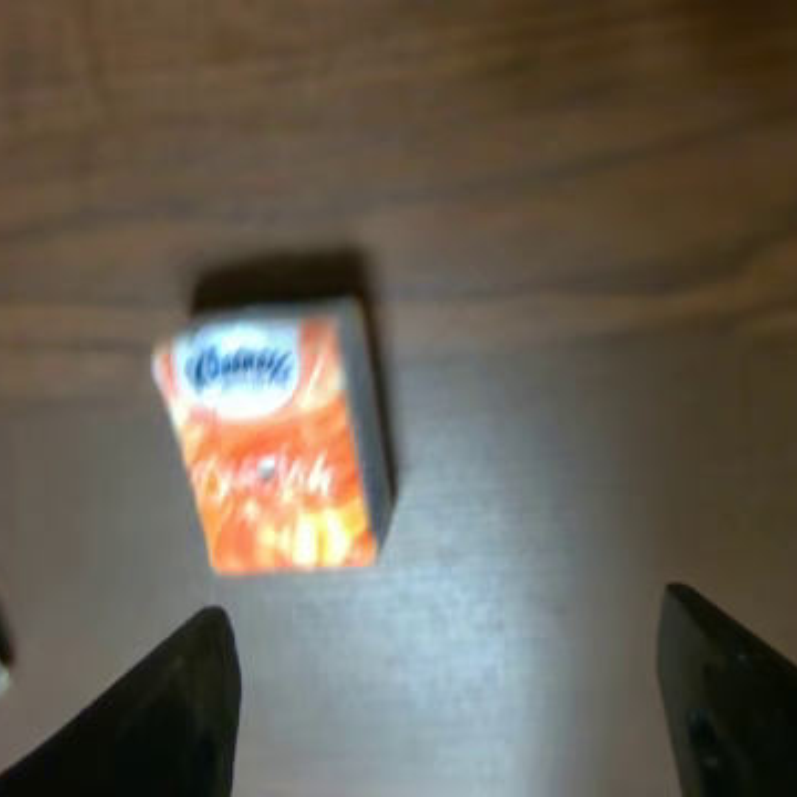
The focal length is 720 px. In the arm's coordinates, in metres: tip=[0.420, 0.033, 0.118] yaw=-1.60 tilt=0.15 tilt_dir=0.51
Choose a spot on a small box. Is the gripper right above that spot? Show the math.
Small box: at (264, 375)
Going straight down, the gripper lands at: (462, 386)
Error right in the picture ≈ -0.051 m
Error up in the picture ≈ 0.010 m
Picture right, in the arm's axes = (cos(yaw), sin(yaw)) = (cos(-1.60), sin(-1.60)) = (-0.029, -1.000)
Picture up, in the arm's axes = (-sin(yaw), cos(yaw)) = (1.000, -0.029)
Move = error right × picture right + error up × picture up = -0.051 × (-0.029, -1.000) + 0.010 × (1.000, -0.029) = (0.011, 0.051) m
New position = tip + move = (0.420, 0.033) + (0.011, 0.051) = (0.431, 0.084) m
Distance to move = √(0.011² + 0.051²) = 0.052 m
Lined up (within 0.02 m)? 0.052 ≥ 0.02, so no
